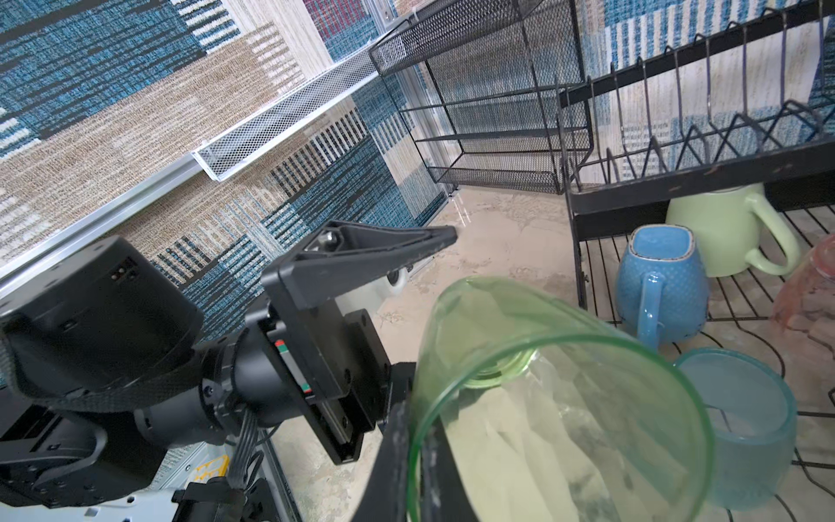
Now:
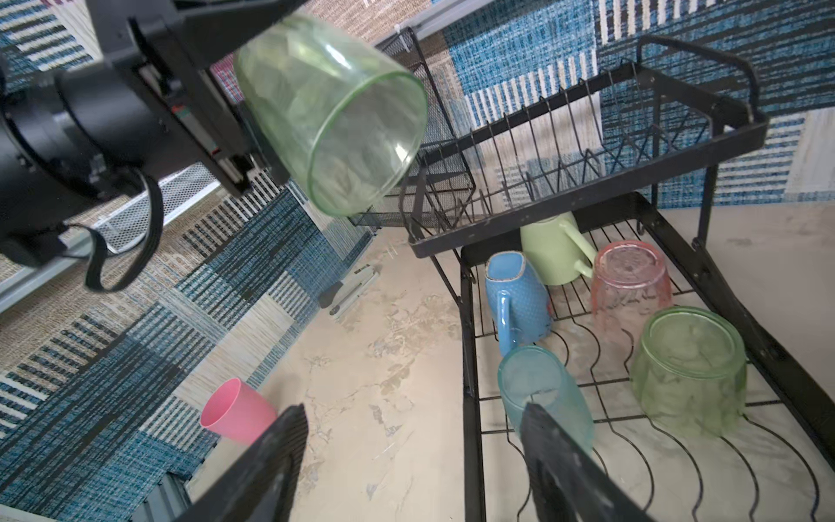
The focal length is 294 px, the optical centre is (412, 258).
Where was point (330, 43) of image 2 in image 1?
moved
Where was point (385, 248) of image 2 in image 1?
[463, 211]
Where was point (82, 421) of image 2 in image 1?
hidden
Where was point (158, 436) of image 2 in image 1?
hidden
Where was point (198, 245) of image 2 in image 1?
[284, 183]
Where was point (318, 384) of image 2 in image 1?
[389, 340]
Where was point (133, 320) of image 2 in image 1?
[224, 248]
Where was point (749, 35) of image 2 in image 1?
out of view
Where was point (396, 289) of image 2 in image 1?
[478, 256]
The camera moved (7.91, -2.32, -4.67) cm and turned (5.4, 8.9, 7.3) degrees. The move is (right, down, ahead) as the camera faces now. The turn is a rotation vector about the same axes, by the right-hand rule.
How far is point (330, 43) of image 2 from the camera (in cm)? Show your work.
Match in image 1: it moved, so can't triangulate
Estimated depth ≈ 14.8 cm
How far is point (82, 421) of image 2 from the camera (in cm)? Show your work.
Match in image 1: hidden, so can't triangulate
Estimated depth ≈ 51.0 cm
